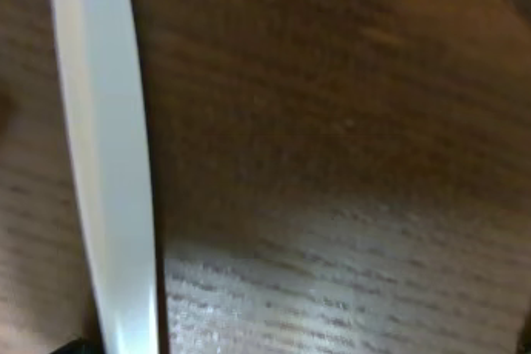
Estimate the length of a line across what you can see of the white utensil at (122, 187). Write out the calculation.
Real span ≈ 1.2 cm
Edge pixels: (77, 193), (149, 185)
Span in the image = √((149 − 77)² + (193 − 185)²) = 72 px
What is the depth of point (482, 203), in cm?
8.2
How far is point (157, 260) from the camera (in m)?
0.086
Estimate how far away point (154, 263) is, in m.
0.086
